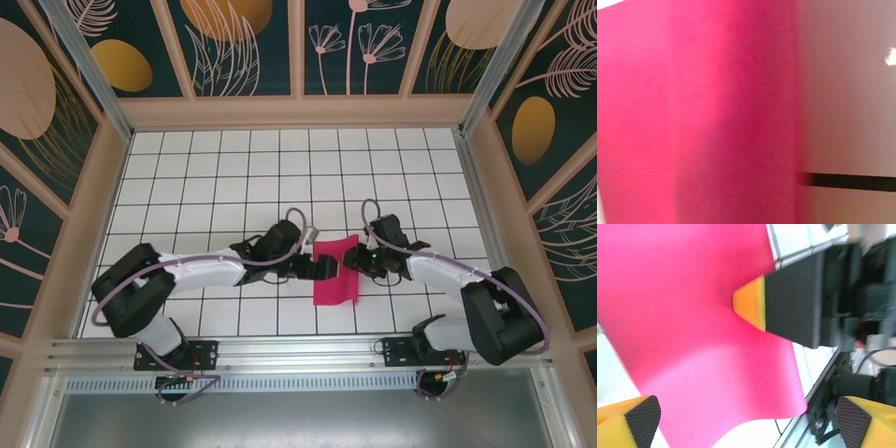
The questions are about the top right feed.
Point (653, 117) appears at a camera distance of 12.7 centimeters.
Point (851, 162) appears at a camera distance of 8.9 centimeters.
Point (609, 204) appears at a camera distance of 15.4 centimeters.
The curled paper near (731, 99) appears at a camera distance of 5.6 centimeters.
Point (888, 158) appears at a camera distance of 8.3 centimeters.
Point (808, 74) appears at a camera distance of 9.1 centimeters.
